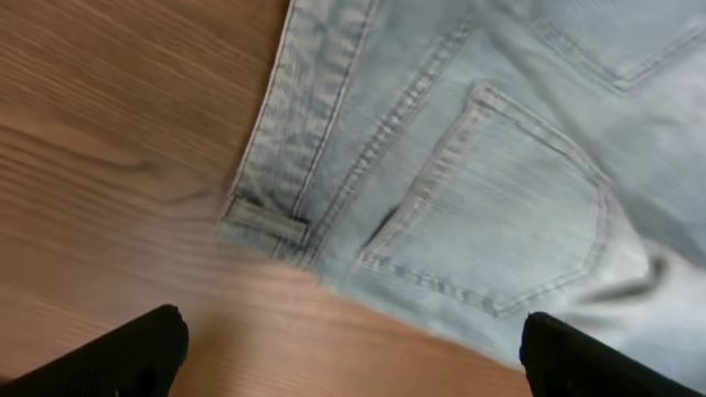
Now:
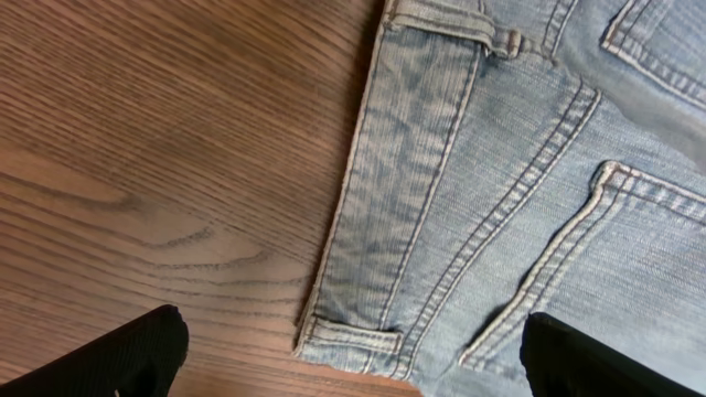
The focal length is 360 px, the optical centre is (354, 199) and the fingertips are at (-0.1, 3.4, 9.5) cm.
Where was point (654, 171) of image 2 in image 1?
[512, 93]
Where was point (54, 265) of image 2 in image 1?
[86, 218]
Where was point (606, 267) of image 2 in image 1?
[475, 175]
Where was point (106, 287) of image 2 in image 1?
[129, 238]
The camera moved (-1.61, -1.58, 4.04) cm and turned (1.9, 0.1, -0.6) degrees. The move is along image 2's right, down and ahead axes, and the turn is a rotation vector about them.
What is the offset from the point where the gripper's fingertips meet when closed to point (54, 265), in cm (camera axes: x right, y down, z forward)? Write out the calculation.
Same point in image 1: (86, 218)
Lens distortion: small
With the camera's turn undone = (86, 218) rotated by (-1.9, -0.1, 0.6) degrees = (84, 227)
Parallax in y = 227 − 265 = -38 px
Pixels from centre = 227 − 199 = 28 px
Depth = (focal length × move down − pixels from centre × move ahead) ÷ parallax = (360 × (-1.58) − 28 × 4.04) ÷ (-38) = (-568.8 − 113.12) ÷ (-38) = -681.92 ÷ (-38) = 17.9 cm
Right of the camera ≈ -15.2 cm
Down from the camera ≈ 3.3 cm
Offset = (right, down, depth) − fingertips = (-15.2, 3.3, 17.9) − (-0.1, 3.4, 9.5) = (-15.1, -0.1, 8.4) cm
Would the fingertips close on that exact spot? no
